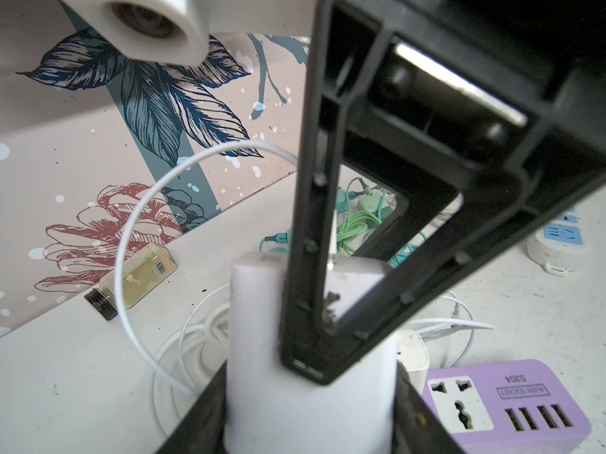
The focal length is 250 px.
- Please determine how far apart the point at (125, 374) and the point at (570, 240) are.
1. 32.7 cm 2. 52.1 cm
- 2.
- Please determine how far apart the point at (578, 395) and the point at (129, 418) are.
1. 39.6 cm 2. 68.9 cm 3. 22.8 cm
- 1.
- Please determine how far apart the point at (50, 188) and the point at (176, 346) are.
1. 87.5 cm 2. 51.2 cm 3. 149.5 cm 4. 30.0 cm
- 4.
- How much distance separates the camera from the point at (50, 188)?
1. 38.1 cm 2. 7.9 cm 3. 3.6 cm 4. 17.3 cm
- 1.
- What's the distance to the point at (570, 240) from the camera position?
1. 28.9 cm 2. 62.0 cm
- 1.
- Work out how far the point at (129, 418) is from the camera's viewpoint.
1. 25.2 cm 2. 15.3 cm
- 1.
